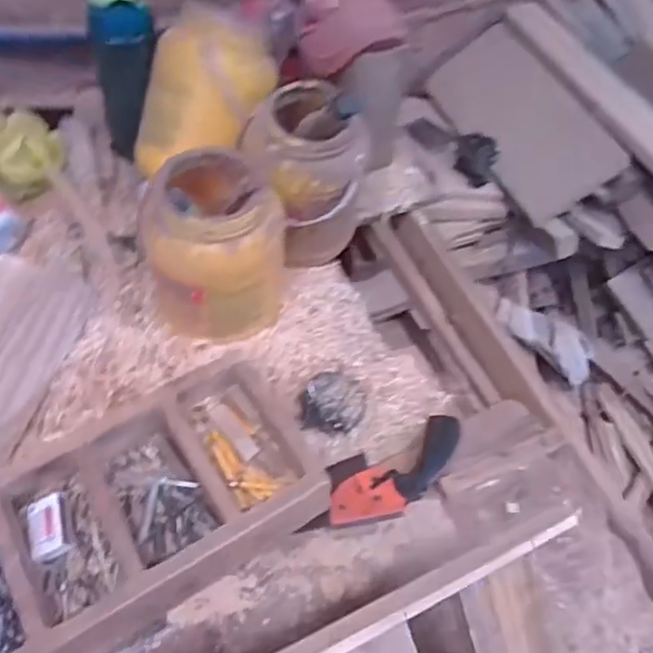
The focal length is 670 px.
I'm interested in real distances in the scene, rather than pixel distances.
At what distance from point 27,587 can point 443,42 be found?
123.4 centimetres

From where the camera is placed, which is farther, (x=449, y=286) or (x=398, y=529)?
(x=449, y=286)

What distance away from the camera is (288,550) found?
68.8cm

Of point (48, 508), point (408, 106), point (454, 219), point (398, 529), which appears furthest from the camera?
point (408, 106)

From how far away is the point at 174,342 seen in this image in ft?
2.723

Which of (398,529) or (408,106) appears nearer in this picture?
(398,529)

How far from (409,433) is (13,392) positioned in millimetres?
455

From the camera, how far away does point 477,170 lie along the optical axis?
4.095 feet

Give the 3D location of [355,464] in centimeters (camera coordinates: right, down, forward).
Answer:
(3.3, 15.4, 74.9)

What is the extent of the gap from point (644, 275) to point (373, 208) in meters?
0.763

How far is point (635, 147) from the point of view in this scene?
1.170 metres

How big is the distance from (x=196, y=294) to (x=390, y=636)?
0.394 meters

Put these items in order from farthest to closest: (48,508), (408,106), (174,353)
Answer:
(408,106) > (174,353) > (48,508)

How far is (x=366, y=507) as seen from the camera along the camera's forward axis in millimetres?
708

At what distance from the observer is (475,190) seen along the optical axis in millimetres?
1236

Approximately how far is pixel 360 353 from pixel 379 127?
31.5 centimetres

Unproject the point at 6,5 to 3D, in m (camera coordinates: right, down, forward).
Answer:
(-0.502, -0.504, 1.052)

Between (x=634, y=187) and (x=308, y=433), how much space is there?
0.831 m

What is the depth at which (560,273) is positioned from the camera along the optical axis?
156.6 cm

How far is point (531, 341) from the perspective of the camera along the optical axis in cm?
135.0

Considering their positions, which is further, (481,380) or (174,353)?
(481,380)

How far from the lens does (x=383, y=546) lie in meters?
0.696

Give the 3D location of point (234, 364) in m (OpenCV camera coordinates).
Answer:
(-0.099, 0.040, 0.724)
